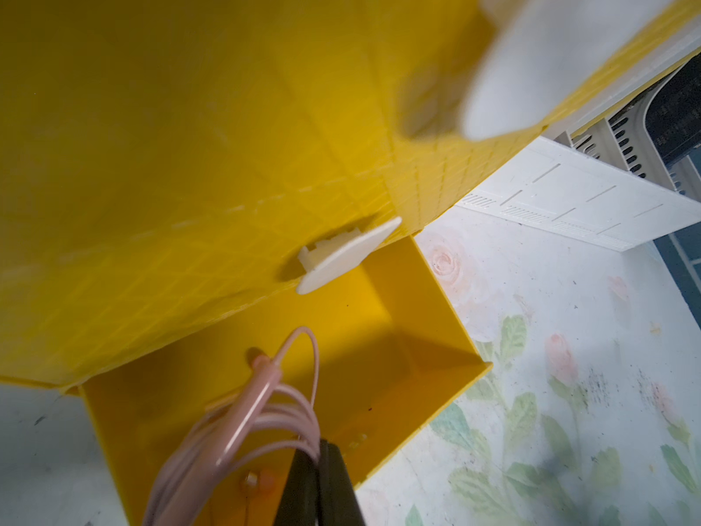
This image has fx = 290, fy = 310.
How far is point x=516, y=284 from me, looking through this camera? The camera is 33.3 centimeters from point x=516, y=284.
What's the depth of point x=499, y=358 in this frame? Looks like 28.1 centimeters.
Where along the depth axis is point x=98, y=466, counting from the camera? Somewhere near 12.9 centimeters.
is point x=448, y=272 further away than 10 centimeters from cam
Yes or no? Yes.
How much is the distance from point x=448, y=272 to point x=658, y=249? 45.7 centimeters or so.
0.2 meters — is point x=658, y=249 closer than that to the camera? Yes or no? No.
